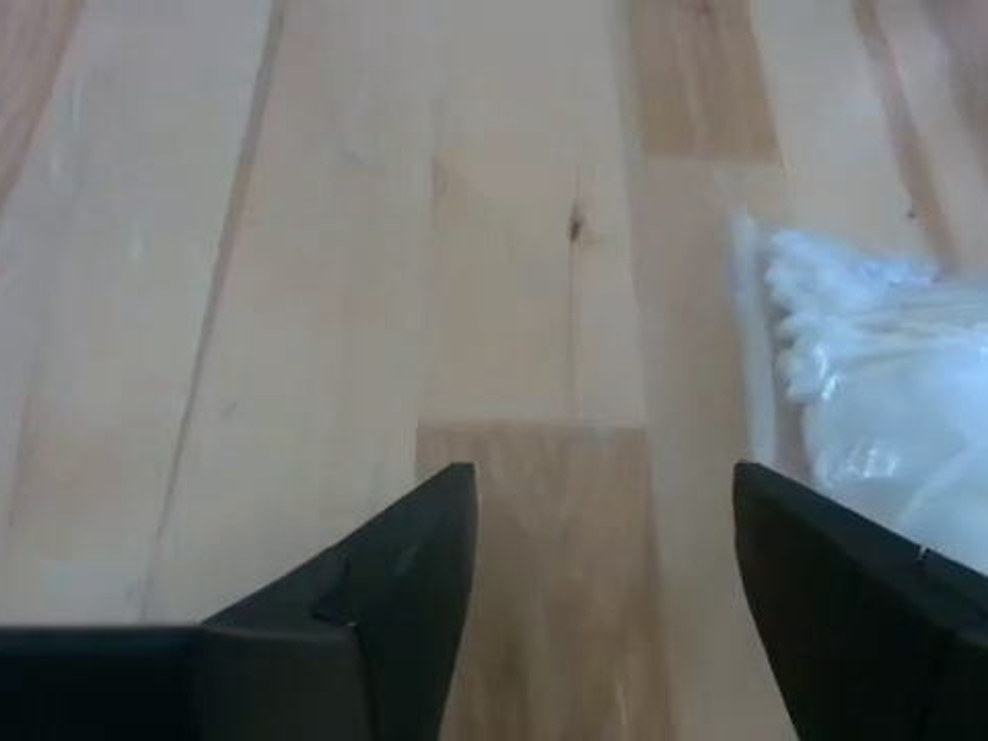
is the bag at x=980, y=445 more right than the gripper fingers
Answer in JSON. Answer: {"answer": true}
